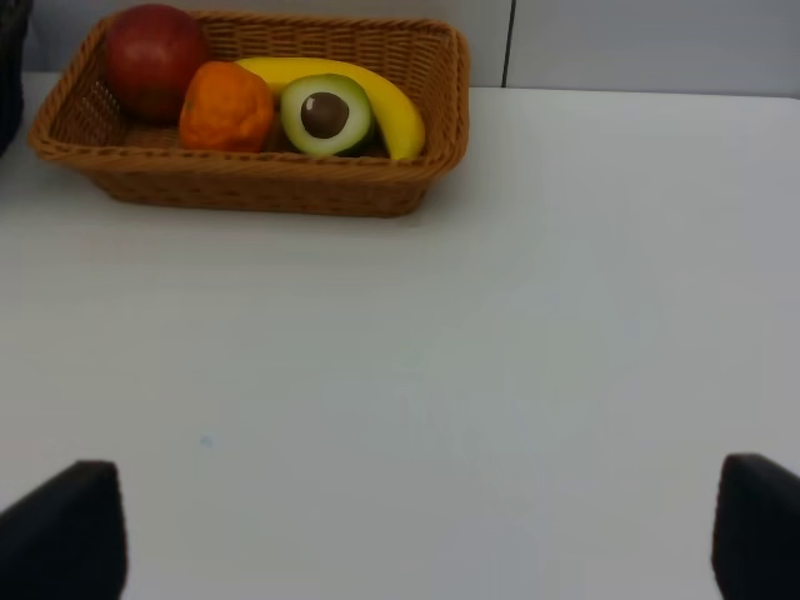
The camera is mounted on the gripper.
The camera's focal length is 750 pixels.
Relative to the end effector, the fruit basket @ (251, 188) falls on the left.
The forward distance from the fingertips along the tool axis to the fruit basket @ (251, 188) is 41 cm.
